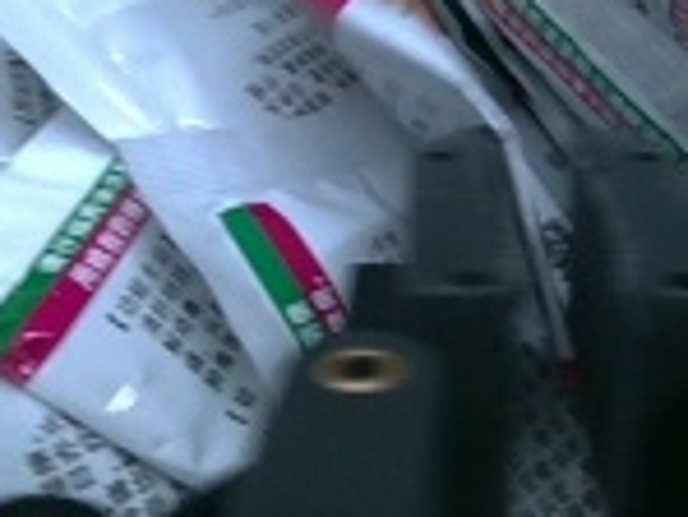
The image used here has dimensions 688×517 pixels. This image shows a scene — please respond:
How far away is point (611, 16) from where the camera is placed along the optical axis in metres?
0.105

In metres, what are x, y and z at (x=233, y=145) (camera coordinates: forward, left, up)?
(0.114, 0.012, 0.013)

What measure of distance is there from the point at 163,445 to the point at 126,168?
30 millimetres

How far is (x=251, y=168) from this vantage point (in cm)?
11.3

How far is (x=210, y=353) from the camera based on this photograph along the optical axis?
0.108m

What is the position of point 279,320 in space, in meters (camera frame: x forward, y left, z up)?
(0.105, 0.006, -0.006)

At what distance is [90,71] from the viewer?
0.374 ft

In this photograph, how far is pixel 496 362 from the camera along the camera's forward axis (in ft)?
0.245

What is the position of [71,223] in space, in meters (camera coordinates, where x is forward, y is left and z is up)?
(0.106, 0.028, 0.004)

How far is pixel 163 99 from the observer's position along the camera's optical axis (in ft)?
0.380

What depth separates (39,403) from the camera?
0.098m

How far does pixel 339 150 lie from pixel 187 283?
0.083 feet

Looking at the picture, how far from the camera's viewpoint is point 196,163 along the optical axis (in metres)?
0.110

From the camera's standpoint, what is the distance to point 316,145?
0.397 feet
